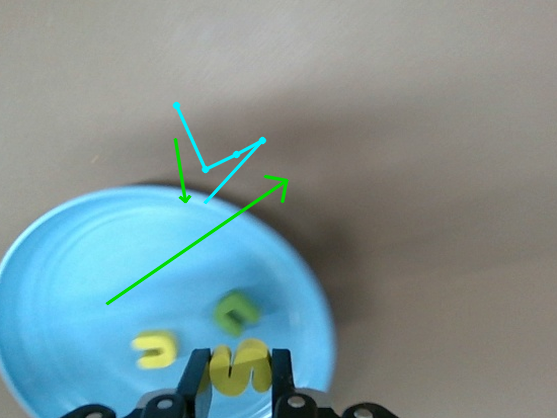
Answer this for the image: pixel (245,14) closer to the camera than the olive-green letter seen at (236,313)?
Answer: Yes.
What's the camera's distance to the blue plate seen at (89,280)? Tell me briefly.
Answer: Its depth is about 22.7 centimeters.
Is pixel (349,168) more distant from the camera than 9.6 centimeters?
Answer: Yes.
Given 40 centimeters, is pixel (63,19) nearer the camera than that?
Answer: Yes.
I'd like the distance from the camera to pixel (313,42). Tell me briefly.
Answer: About 19.3 centimeters from the camera.
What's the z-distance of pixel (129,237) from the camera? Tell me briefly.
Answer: 21.8 centimeters.
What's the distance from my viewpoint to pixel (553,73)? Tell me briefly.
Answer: Maybe 19.8 centimeters.
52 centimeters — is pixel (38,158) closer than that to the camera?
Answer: Yes.
